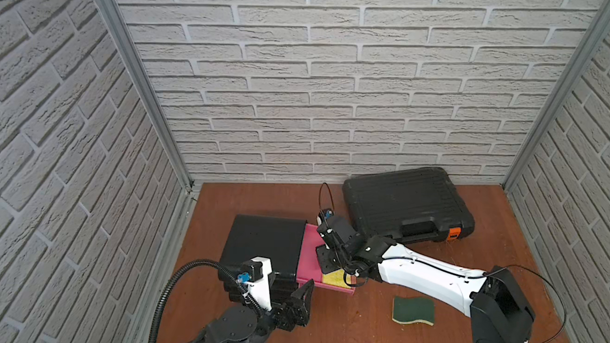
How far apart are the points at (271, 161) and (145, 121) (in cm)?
40.5
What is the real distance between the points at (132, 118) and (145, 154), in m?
0.112
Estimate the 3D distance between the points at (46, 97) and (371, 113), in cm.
79.5
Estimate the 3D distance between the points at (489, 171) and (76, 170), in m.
1.242
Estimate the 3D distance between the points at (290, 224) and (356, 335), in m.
0.341
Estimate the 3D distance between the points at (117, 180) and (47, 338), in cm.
39.0
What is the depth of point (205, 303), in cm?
92.6
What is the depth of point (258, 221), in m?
0.902
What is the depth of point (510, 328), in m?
0.511
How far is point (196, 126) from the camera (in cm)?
109.0
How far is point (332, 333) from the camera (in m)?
0.889
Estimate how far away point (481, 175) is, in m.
1.252
